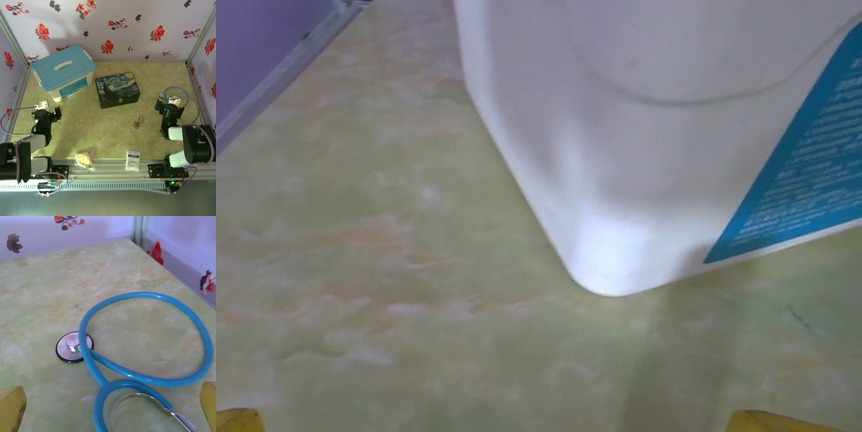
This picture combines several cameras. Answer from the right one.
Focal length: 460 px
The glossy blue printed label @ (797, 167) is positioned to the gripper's right.
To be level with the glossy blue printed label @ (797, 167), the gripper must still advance 79 millimetres.
